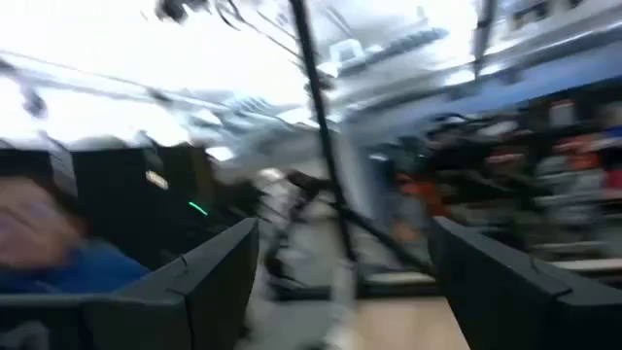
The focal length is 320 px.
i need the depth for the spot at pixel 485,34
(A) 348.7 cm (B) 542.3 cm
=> (A)
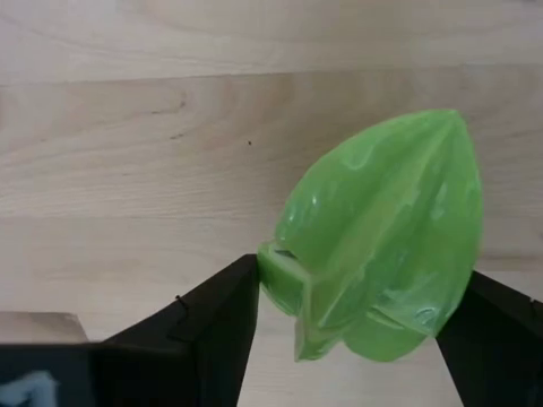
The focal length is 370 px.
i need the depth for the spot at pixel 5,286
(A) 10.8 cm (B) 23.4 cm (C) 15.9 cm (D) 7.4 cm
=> (C)
